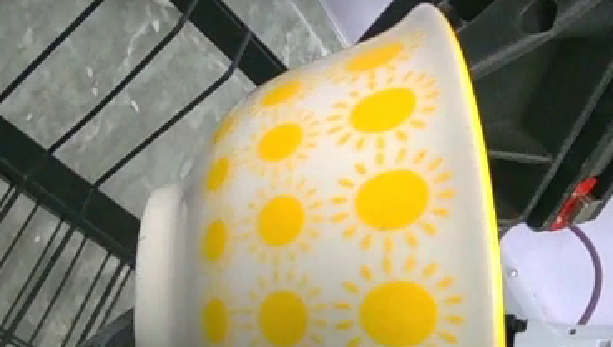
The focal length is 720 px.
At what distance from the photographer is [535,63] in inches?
7.22

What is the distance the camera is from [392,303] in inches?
3.82

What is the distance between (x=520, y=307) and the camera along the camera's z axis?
0.842m

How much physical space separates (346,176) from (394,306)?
0.020 meters

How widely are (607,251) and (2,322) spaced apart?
0.633 m

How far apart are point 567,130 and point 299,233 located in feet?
0.361

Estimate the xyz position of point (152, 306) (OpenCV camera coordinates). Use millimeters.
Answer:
(-25, 22, 115)

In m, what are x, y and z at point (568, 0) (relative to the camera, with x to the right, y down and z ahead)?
(0.059, -0.038, 0.162)

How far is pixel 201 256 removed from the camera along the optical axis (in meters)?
0.112

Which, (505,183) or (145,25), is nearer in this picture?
(505,183)

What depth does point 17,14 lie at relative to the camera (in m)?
0.492

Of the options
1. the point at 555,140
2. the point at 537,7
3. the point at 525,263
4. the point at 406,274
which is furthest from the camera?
the point at 525,263

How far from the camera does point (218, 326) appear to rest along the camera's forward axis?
4.22 inches

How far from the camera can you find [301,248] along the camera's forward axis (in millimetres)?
103

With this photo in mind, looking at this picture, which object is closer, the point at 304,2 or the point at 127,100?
the point at 127,100

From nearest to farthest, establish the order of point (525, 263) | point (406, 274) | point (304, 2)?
point (406, 274), point (304, 2), point (525, 263)

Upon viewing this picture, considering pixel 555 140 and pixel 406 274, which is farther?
pixel 555 140

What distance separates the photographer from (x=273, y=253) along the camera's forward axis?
105 millimetres

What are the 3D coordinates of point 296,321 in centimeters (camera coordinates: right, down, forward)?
(-0.1, 2.1, 10.1)

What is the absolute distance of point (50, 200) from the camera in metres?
0.429

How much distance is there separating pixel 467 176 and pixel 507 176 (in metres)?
0.109

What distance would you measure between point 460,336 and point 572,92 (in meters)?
0.110

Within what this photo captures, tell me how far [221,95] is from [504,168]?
0.422 meters
